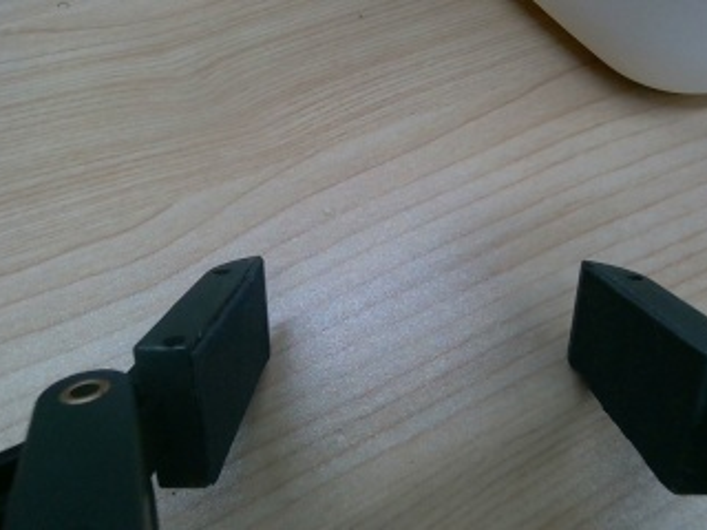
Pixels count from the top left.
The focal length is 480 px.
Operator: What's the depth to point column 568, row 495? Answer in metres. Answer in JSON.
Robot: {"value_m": 0.090}
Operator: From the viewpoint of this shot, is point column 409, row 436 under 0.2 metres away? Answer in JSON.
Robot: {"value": true}
